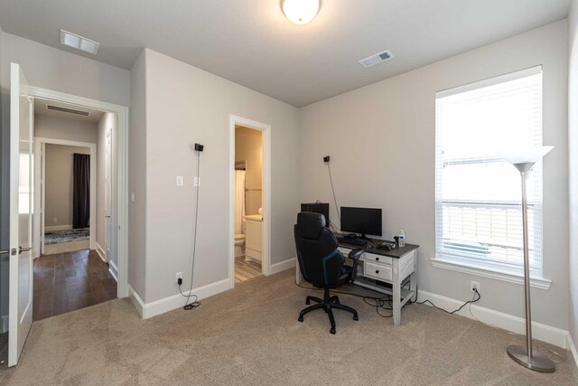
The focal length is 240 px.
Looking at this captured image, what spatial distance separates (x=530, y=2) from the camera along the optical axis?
73.1 inches

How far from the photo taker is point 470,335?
2.17 m

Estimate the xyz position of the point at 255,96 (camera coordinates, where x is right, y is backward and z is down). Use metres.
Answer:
(-0.50, -3.55, -1.42)

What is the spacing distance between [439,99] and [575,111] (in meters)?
1.18

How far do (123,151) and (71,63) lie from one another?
0.98 metres

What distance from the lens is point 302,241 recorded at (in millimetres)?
2426

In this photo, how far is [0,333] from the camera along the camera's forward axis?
84.4 inches

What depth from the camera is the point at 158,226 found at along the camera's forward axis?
101 inches

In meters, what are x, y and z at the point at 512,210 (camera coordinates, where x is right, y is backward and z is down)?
(2.12, -2.29, 0.16)

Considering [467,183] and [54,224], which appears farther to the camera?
[54,224]

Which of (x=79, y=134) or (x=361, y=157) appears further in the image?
(x=79, y=134)

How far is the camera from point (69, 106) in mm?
2633

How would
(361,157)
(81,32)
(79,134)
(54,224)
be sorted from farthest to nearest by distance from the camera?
(54,224) → (79,134) → (361,157) → (81,32)

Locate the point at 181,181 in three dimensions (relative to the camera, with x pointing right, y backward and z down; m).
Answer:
(-1.23, -2.75, -0.13)

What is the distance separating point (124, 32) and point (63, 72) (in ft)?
2.96

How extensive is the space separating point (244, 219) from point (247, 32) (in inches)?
127

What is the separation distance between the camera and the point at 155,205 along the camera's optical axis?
254cm

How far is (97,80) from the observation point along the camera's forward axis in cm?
272

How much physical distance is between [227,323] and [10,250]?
5.80 ft

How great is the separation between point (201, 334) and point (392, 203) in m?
2.55

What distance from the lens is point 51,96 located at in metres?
2.43

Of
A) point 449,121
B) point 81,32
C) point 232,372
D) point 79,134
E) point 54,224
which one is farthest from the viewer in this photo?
point 54,224
